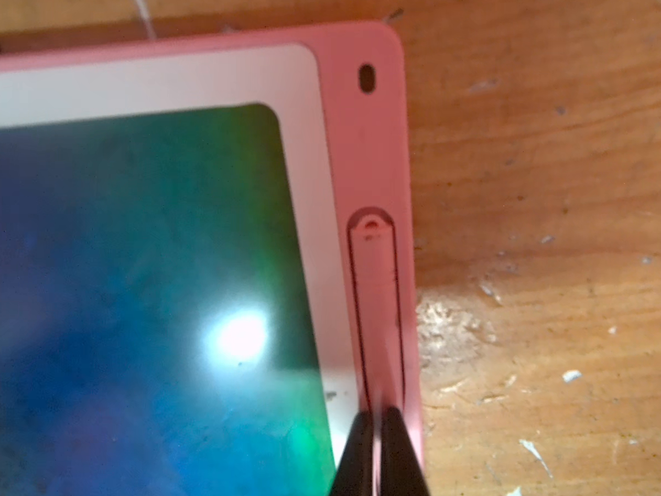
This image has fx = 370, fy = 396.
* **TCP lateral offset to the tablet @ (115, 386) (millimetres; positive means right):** -68
